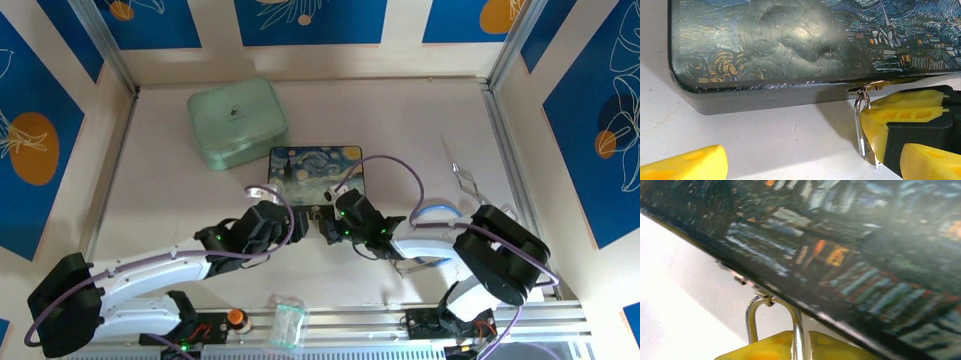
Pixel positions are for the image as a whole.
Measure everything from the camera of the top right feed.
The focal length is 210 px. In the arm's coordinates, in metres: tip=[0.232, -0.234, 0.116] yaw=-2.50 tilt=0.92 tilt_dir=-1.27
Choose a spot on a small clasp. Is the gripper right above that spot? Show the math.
Small clasp: pixel (871, 86)
Going straight down, the gripper lands at: (767, 157)
Offset right in the picture ~ 0.049 m
Offset up in the picture ~ 0.043 m
Picture right, in the arm's axes = (cos(yaw), sin(yaw)) = (cos(-2.50), sin(-2.50)) = (-0.801, -0.598)
Picture up, in the arm's axes = (-sin(yaw), cos(yaw)) = (0.598, -0.801)
Move = offset right * picture right + offset up * picture up = 0.049 * (-0.801, -0.598) + 0.043 * (0.598, -0.801) = (-0.014, -0.064) m
Goal = tip + move = (0.232, -0.234) + (-0.014, -0.064) = (0.218, -0.298) m
Distance to move = sqrt((-0.014)**2 + (-0.064)**2) = 0.066 m
Lined up (within 0.02 m)? 0.066 >= 0.02, so no
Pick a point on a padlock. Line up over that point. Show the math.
Padlock: pixel (858, 125)
Going straight down, the gripper lands at: (767, 157)
Offset right in the picture ~ 0.076 m
Offset up in the picture ~ 0.027 m
Picture right, in the arm's axes = (cos(yaw), sin(yaw)) = (cos(-2.50), sin(-2.50)) = (-0.801, -0.598)
Picture up, in the arm's axes = (-sin(yaw), cos(yaw)) = (0.598, -0.801)
Move = offset right * picture right + offset up * picture up = 0.076 * (-0.801, -0.598) + 0.027 * (0.598, -0.801) = (-0.045, -0.067) m
Goal = tip + move = (0.232, -0.234) + (-0.045, -0.067) = (0.187, -0.301) m
Distance to move = sqrt((-0.045)**2 + (-0.067)**2) = 0.081 m
Already lined up (within 0.02 m)? 0.081 >= 0.02, so no
